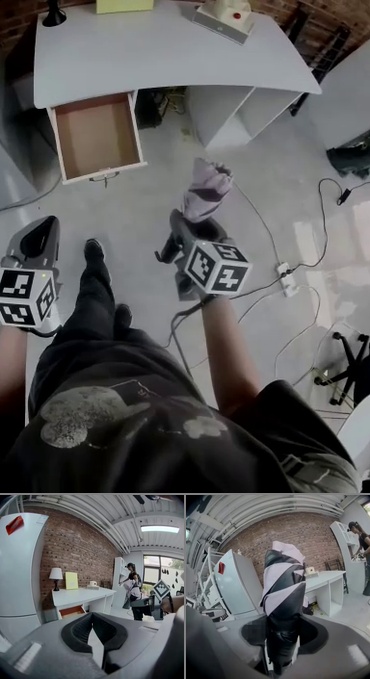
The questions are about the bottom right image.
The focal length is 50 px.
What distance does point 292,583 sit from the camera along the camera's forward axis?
64mm

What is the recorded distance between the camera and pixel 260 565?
3.589 ft

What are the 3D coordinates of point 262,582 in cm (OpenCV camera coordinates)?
(-32.6, -9.8, 117.8)

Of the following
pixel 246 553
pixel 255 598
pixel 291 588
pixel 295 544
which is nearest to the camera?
pixel 291 588

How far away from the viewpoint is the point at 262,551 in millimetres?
1017

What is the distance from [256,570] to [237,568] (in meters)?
0.57

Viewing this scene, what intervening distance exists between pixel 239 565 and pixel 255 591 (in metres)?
0.44

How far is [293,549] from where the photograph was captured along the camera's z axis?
2.93 inches

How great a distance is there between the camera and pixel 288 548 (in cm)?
7.5

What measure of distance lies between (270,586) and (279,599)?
0.02 metres

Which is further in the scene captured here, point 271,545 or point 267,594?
point 271,545

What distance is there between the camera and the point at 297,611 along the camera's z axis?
0.07m

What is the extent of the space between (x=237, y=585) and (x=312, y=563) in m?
1.34

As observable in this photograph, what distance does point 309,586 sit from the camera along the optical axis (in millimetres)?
524

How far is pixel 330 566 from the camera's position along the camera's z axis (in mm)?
808

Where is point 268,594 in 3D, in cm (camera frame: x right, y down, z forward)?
(-1.3, 1.0, 7.1)

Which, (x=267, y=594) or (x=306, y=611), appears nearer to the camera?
(x=267, y=594)

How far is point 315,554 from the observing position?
896 millimetres

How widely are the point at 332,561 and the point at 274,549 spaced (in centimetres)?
161.2

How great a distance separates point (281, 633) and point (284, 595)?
2.48 inches

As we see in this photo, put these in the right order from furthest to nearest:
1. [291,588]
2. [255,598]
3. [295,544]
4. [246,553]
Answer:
[246,553] > [295,544] > [255,598] > [291,588]

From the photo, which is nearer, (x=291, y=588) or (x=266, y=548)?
(x=291, y=588)

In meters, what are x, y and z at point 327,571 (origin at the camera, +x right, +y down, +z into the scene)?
(0.879, -0.272, 0.716)
